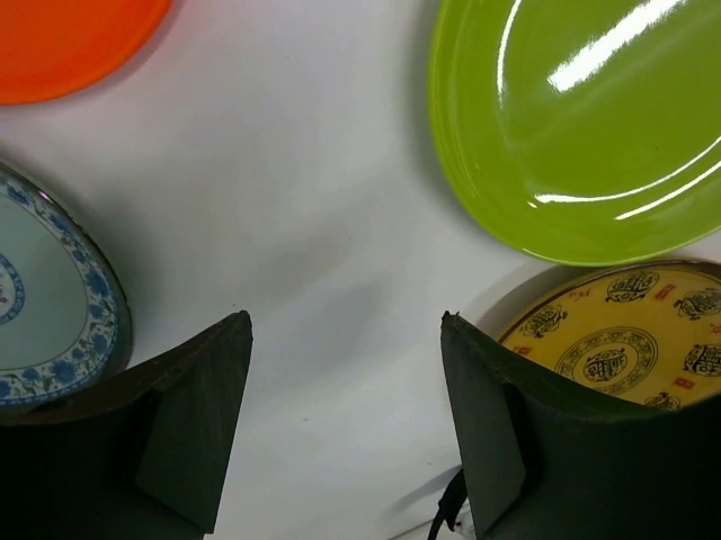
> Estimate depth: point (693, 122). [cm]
16.0 cm
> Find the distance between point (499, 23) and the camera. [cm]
14.2 cm
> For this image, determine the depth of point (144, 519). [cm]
8.0 cm
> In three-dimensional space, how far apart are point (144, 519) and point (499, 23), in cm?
16.3 cm
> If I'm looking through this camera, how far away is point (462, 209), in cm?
18.2 cm
